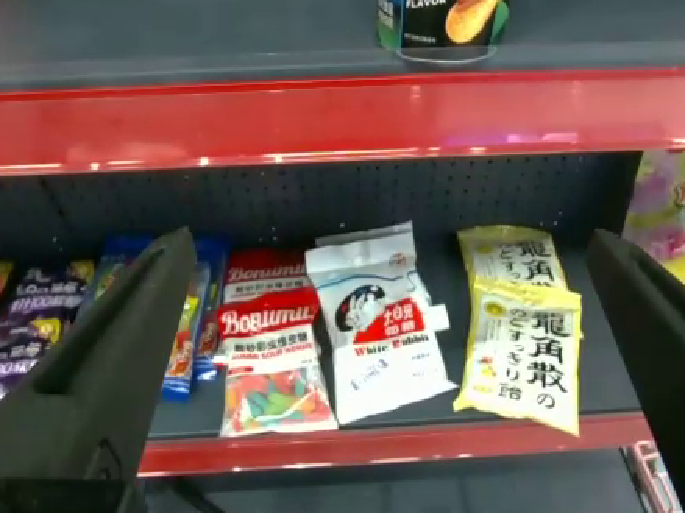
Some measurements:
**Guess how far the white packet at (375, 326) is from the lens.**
Roughly 608 millimetres

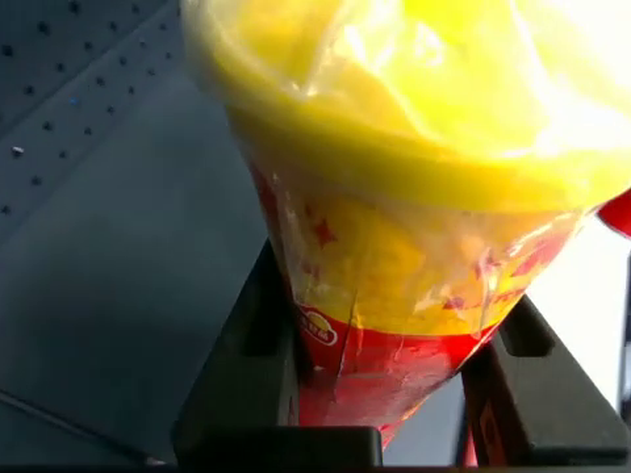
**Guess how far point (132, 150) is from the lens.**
Roughly 321 millimetres

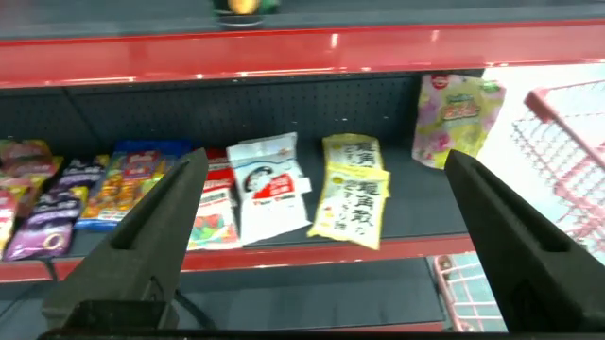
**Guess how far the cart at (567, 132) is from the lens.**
Roughly 511 millimetres

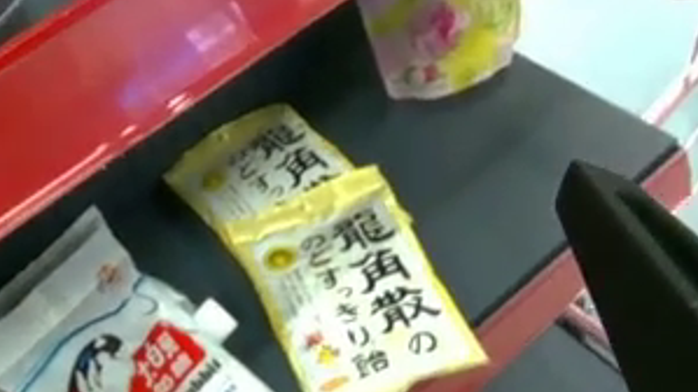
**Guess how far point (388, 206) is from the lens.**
Roughly 638 millimetres

